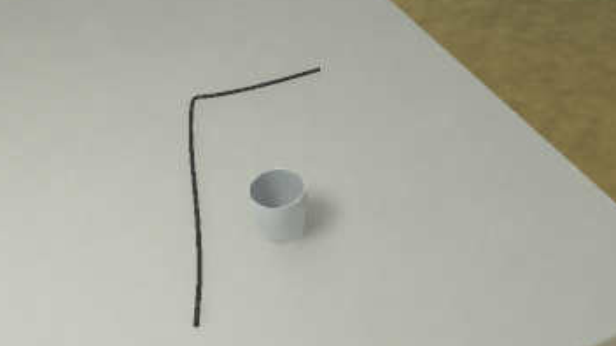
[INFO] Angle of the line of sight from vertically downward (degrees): 47
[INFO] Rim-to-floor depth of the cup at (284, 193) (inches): 2.1
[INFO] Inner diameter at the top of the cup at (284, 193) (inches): 2.3
